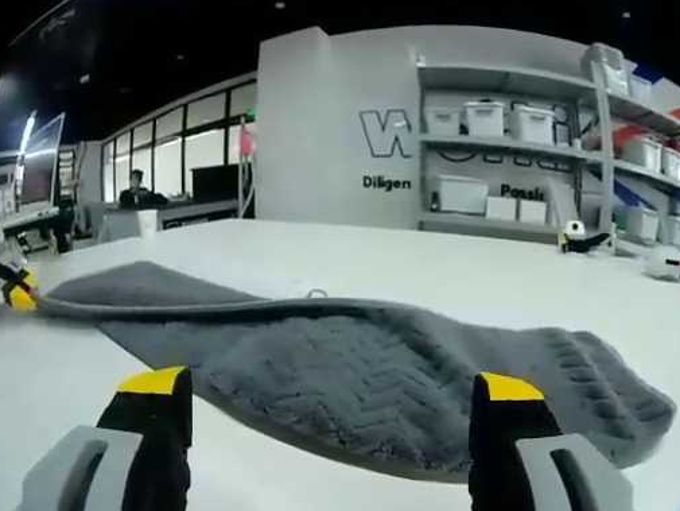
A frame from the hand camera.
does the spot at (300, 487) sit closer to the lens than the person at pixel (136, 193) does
yes
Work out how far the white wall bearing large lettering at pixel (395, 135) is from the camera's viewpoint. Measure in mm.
It's roughly 2409 mm from the lens.
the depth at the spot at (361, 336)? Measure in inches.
Roughly 9.9 in.
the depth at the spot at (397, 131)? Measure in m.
Approximately 2.388 m.
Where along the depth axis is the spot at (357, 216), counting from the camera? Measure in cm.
Its depth is about 271.8 cm.
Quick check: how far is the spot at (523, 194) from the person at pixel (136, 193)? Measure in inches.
Straight line: 150.6 in.
